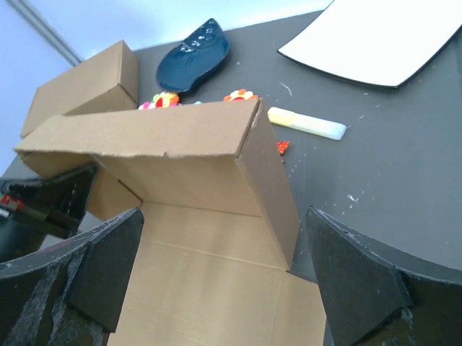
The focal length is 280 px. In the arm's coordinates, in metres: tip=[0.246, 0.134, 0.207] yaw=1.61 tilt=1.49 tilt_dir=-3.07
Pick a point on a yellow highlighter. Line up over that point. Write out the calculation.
Yellow highlighter: at (318, 126)
Going straight down, the gripper lands at: (297, 292)
Offset right in the picture ~ 0.060 m
Offset up in the picture ~ 0.203 m
Picture right, in the arm's axes = (cos(yaw), sin(yaw)) = (cos(1.61), sin(1.61)) = (-0.039, 0.999)
Picture up, in the arm's axes = (-sin(yaw), cos(yaw)) = (-0.999, -0.039)
Move = offset right * picture right + offset up * picture up = 0.060 * (-0.039, 0.999) + 0.203 * (-0.999, -0.039) = (-0.205, 0.052) m
New position = tip + move = (0.246, 0.134) + (-0.205, 0.052) = (0.041, 0.186) m
Length of the move = sqrt((-0.205)**2 + 0.052**2) = 0.211 m
Already lined up (within 0.02 m)? 0.211 >= 0.02, so no
